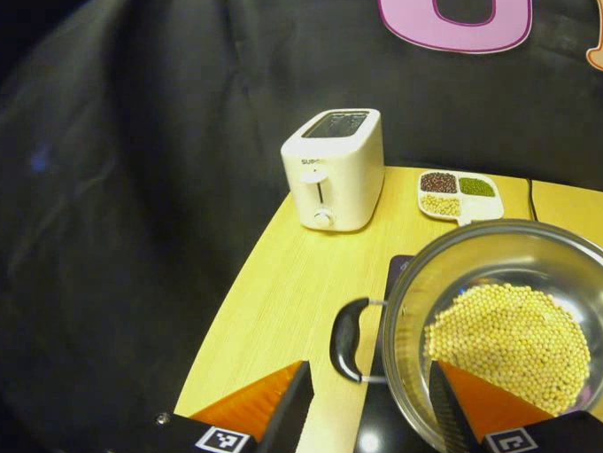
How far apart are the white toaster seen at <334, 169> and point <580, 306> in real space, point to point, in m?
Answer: Approx. 0.34 meters.
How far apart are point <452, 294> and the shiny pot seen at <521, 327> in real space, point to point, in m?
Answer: Approx. 0.08 meters.
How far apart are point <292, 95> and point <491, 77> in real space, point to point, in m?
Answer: Approx. 0.40 meters.
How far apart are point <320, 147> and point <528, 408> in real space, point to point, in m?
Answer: Approx. 0.35 meters.
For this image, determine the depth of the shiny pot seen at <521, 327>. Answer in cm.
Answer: Approx. 20 centimeters.
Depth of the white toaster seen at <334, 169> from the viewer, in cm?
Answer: Approx. 35 centimeters.
